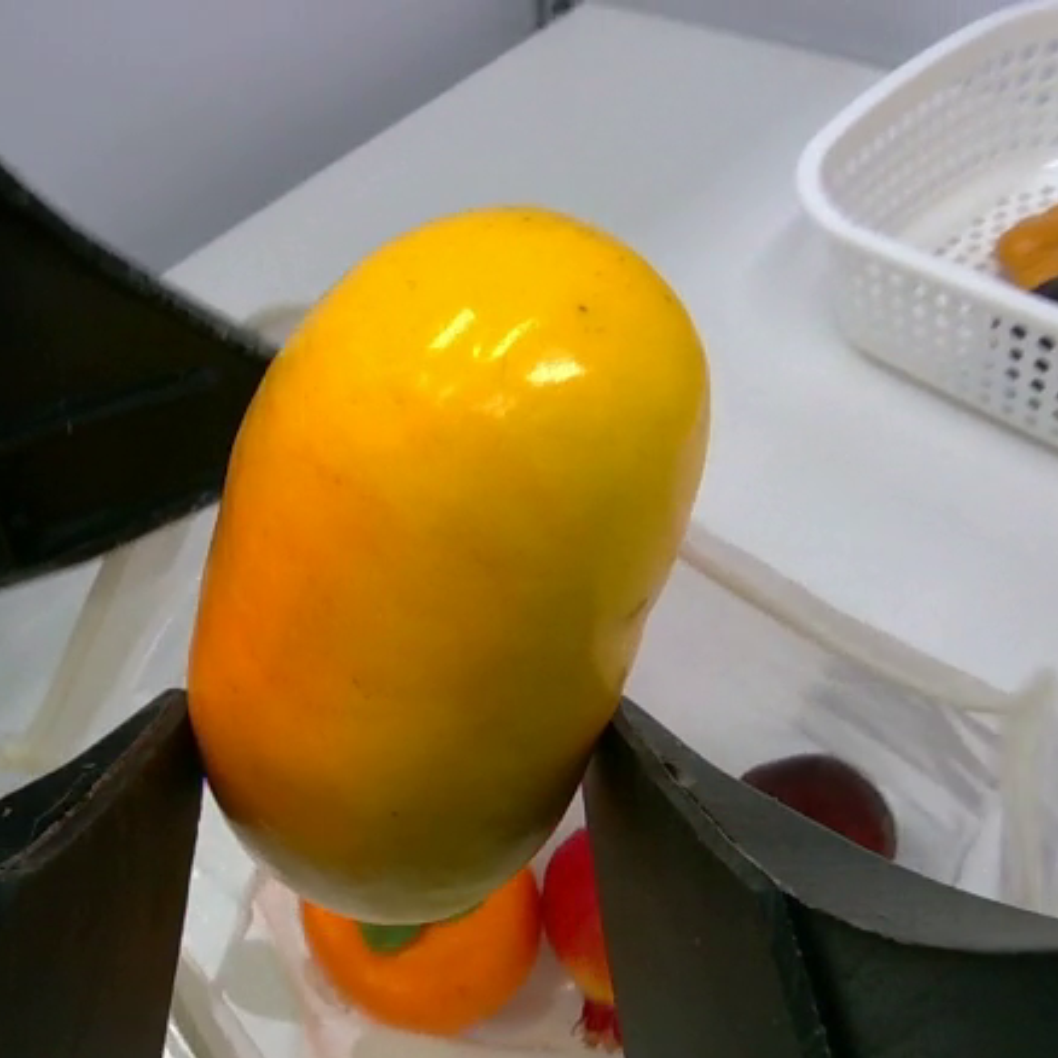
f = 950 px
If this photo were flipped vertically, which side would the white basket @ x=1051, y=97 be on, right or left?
right
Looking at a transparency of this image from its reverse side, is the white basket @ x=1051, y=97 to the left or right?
left
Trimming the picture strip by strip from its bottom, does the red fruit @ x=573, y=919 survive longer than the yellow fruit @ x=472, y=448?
no
